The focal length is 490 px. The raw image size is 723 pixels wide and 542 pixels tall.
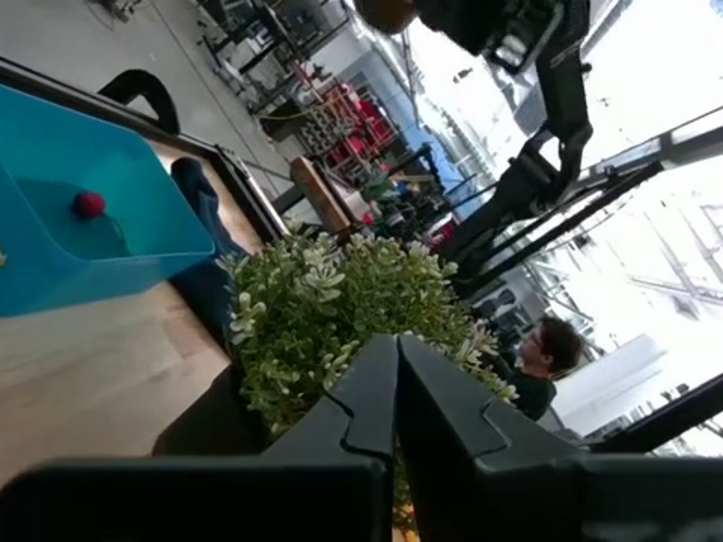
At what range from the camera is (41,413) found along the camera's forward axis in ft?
0.844

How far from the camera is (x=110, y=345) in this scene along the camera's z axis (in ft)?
1.104

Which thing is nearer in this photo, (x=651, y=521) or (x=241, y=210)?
(x=651, y=521)

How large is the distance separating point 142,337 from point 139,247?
96 millimetres

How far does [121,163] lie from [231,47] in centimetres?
443.0

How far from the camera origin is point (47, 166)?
0.377 metres

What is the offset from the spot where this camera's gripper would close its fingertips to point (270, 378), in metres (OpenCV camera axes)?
(-0.053, 0.031, 0.120)

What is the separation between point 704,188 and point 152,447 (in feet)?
13.793

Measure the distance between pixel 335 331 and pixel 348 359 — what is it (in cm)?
2.1

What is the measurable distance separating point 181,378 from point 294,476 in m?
0.383

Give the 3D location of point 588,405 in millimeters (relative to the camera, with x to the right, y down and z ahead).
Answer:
(1780, 1060, 3811)

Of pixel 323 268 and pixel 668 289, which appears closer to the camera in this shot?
pixel 323 268

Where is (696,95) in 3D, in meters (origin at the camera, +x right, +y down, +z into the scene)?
(1.940, -1.016, 2.814)

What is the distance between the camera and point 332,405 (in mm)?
70

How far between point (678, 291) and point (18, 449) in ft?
14.494

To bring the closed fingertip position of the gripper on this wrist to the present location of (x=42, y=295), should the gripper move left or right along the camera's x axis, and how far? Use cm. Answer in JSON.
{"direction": "left", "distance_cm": 19.0}

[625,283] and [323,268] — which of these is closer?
[323,268]

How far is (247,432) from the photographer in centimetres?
26.5

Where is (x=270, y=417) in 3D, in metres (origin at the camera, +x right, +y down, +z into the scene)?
(-0.042, 0.068, 0.225)

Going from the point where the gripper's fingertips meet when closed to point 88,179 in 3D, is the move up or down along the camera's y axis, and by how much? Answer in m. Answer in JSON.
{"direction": "up", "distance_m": 0.099}

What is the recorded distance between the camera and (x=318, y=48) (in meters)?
4.037

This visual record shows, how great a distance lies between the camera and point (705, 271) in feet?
11.923

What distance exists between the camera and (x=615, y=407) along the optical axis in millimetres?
3754

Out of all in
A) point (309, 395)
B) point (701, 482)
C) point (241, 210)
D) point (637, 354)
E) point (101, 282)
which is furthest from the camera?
point (637, 354)

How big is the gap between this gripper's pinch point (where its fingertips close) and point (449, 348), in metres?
0.167

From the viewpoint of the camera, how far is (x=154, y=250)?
0.427m

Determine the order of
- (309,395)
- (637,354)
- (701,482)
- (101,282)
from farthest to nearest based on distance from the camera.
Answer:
(637,354), (101,282), (309,395), (701,482)
